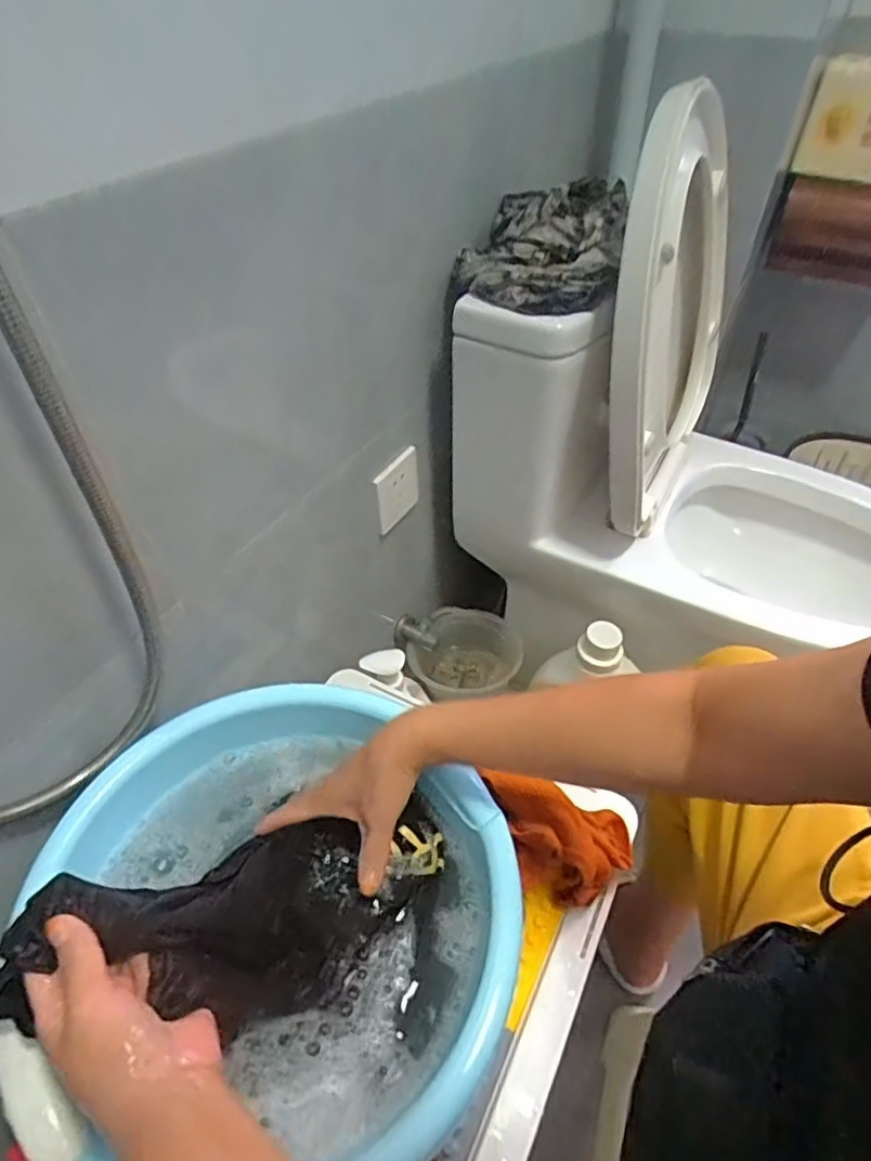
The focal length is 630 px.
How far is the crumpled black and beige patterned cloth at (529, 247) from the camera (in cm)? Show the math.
Edge pixels: (454, 262), (620, 262)
True size ≈ 18.1 cm
Size in pixels = 620 - 454 = 166 px
Depth = focal length * true size / size in pixels = 630 * 18.1 / 166 = 68.7 cm
